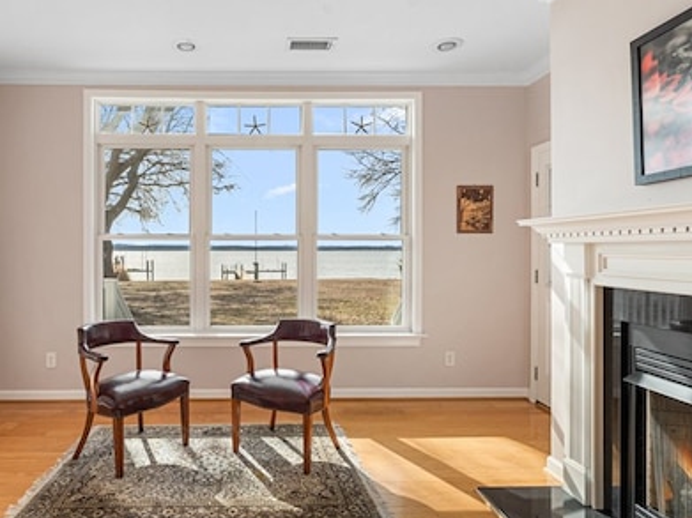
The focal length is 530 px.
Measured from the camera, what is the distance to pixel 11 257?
156 inches

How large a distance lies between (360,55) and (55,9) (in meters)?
2.09

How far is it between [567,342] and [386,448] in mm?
1254

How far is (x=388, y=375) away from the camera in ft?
14.7

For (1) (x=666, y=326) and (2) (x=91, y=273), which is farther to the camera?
(2) (x=91, y=273)

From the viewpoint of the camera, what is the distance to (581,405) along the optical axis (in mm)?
2748

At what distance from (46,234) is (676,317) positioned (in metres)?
4.11

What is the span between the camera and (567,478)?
9.34ft

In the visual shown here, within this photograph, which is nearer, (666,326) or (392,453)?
(666,326)

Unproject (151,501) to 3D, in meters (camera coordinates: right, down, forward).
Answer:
(-0.97, 1.20, 2.50)

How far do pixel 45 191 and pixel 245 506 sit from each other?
3.01 m

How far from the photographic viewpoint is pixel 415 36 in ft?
12.2

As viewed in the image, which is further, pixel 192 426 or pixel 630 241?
pixel 192 426

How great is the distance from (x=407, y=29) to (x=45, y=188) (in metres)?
3.01

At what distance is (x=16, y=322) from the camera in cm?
398

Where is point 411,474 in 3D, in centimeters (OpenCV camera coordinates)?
(34, 120, 301)

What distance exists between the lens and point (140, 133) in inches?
167

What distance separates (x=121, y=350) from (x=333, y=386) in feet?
5.78

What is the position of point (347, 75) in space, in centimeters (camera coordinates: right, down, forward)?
(-1, -149, 436)

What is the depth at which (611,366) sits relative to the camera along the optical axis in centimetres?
266

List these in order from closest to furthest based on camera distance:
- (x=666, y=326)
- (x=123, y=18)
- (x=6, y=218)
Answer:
(x=666, y=326) < (x=123, y=18) < (x=6, y=218)

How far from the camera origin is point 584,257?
270 centimetres

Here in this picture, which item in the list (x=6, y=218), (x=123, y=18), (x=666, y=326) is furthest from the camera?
(x=6, y=218)
